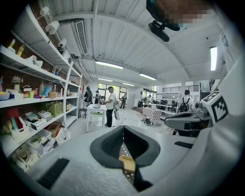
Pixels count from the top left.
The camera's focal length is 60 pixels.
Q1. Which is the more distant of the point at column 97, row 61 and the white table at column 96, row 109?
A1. the point at column 97, row 61

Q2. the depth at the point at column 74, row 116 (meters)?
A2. around 1.979 meters

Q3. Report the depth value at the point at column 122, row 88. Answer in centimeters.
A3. around 513.2 centimeters

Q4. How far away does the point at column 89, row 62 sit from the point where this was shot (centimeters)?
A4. around 272.7 centimeters

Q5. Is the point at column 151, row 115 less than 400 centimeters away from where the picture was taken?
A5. yes

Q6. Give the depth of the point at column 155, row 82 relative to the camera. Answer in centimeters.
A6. around 454.9 centimeters

